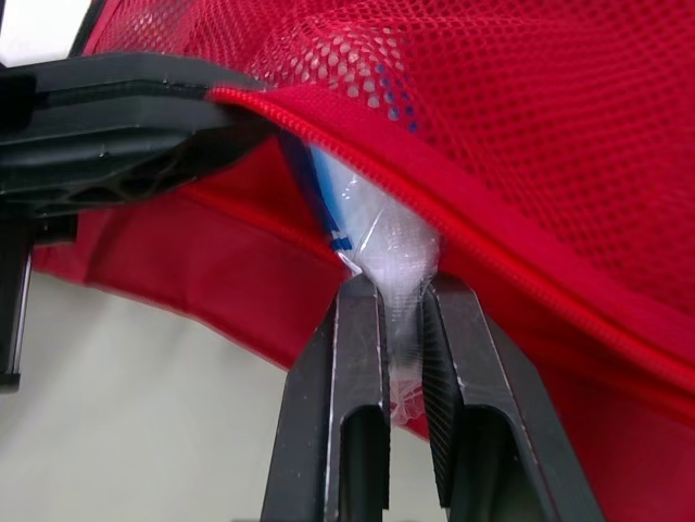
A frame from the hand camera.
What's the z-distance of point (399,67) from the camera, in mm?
96 mm
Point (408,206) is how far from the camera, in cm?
7.5 cm
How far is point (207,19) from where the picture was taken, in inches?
5.3 in
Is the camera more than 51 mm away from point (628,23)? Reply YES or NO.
YES
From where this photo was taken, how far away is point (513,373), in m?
0.063 m
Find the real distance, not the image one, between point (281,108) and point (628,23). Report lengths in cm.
10.0 cm
